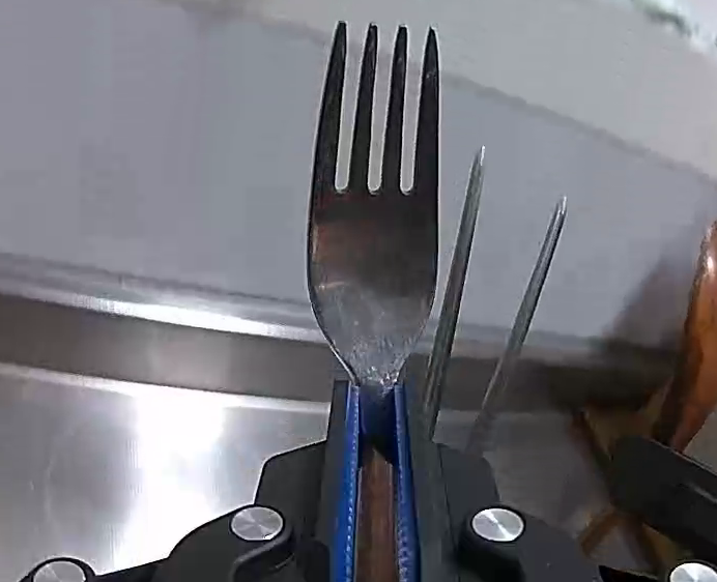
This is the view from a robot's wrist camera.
Prompt: What is the distance between the camera and pixel 531,337, in cm? Number only.
Response: 39.0

Prompt: Using depth, how far is pixel 454,387 from pixel 393,387, in cm? Number only.
Response: 26.0

Prompt: What's the distance to pixel 597,477 from the camera position, in cm? Number only.
Response: 39.2

